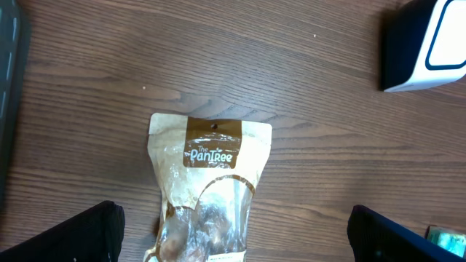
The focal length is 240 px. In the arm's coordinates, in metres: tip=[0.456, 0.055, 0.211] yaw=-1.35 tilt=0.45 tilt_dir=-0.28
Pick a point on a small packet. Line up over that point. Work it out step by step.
Small packet: pixel (209, 153)
Going straight down, the gripper lands at: (195, 149)
Error right in the image ≈ 0.017 m
Error up in the image ≈ -0.006 m
Image right, in the arm's axes = (cos(yaw), sin(yaw)) = (cos(-1.35), sin(-1.35)) = (0.219, -0.976)
Image up, in the arm's axes = (-sin(yaw), cos(yaw)) = (0.976, 0.219)
Move = error right × image right + error up × image up = 0.017 × (0.219, -0.976) + (-0.006) × (0.976, 0.219) = (-0.002, -0.018) m
Target = tip + move = (0.456, 0.055) + (-0.002, -0.018) = (0.454, 0.037) m
Distance to move = √((-0.002)² + (-0.018)²) = 0.018 m
Already lined up (within 0.02 m)? 0.018 < 0.02, so yes
